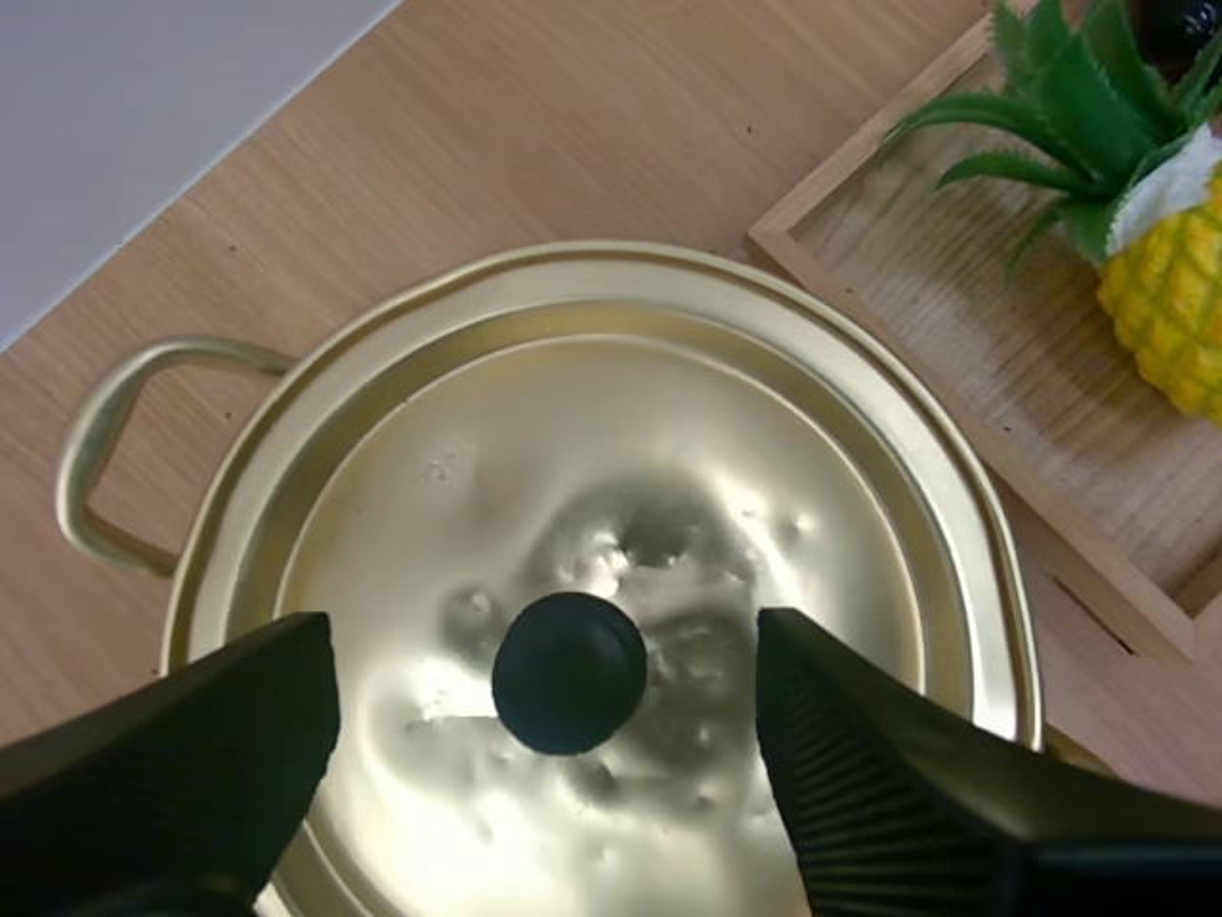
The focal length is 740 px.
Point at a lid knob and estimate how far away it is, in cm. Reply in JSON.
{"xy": [569, 667], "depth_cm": 12.0}
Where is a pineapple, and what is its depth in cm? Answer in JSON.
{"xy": [1127, 157], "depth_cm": 17.1}
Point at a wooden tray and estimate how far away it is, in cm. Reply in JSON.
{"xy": [1110, 478], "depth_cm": 20.7}
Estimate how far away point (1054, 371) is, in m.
0.212
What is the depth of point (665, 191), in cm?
23.6
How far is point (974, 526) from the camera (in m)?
0.143
